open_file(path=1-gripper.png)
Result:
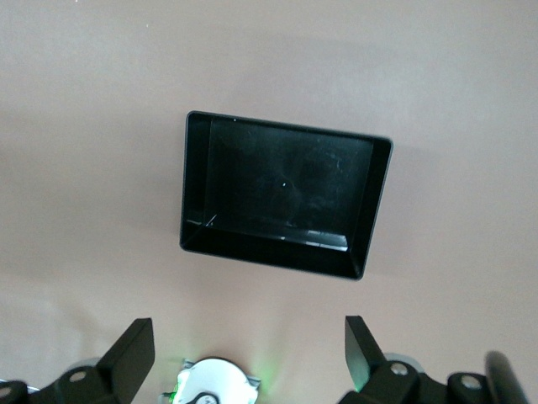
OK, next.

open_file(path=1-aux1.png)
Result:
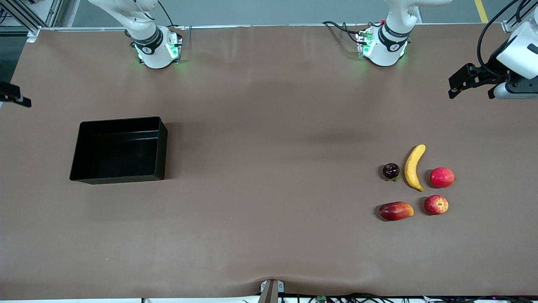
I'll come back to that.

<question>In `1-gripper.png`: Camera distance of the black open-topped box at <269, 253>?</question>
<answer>~60.5 centimeters</answer>
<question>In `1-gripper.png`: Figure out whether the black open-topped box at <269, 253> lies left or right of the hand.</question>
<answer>right</answer>
